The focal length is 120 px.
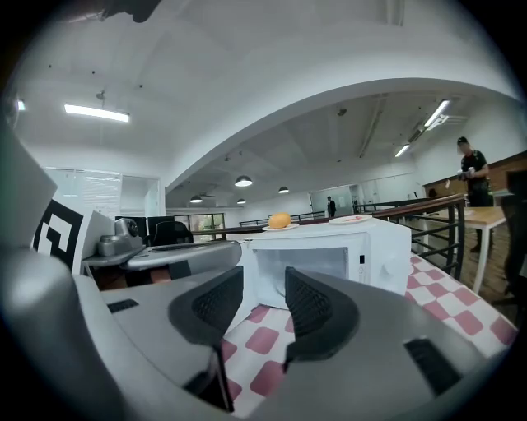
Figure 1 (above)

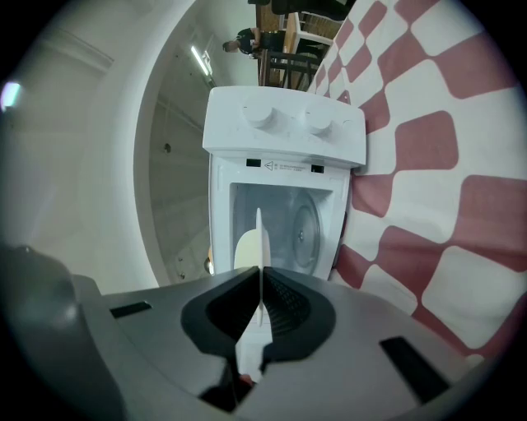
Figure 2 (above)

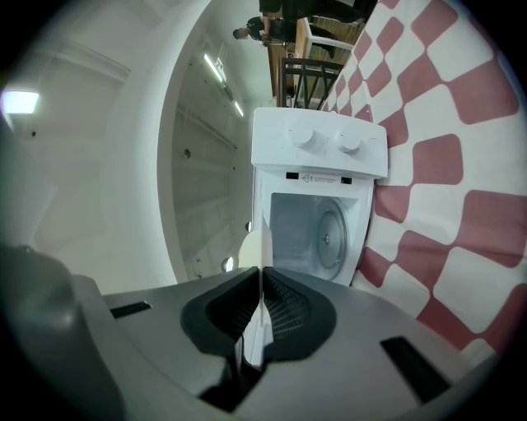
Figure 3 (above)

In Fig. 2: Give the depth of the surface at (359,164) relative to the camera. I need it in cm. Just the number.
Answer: 16
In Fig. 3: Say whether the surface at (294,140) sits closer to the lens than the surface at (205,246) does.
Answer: Yes
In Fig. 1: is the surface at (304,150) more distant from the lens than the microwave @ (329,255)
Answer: Yes
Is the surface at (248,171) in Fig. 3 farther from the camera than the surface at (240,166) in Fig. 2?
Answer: Yes
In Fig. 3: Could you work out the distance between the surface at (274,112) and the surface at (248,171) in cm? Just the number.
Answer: 537
